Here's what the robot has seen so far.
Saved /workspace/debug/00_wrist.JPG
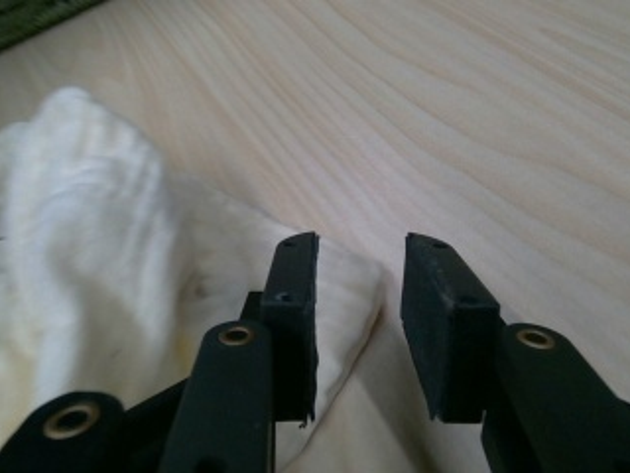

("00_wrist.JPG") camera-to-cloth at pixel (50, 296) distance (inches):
3.7
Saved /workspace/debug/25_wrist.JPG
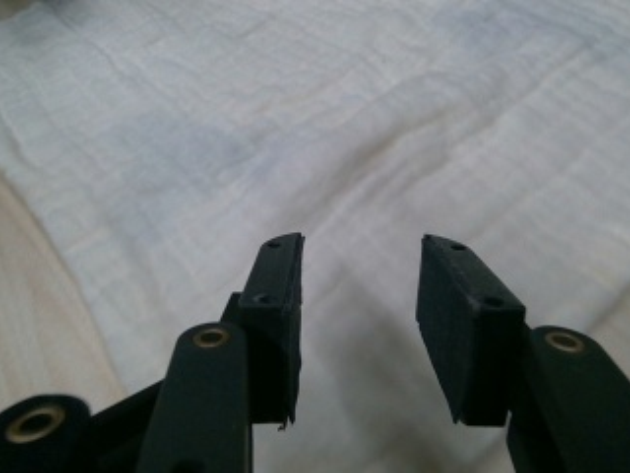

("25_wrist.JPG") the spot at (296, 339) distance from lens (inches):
3.2
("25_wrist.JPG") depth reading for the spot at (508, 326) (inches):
2.7
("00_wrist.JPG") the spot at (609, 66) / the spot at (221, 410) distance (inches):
7.5
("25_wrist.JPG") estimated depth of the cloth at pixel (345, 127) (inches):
6.6
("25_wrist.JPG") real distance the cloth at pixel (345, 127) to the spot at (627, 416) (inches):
5.3
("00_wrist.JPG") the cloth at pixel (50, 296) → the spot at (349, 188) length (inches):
3.9
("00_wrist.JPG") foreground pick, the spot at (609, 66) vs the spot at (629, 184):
spot at (629, 184)
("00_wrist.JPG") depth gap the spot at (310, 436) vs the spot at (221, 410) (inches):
2.4
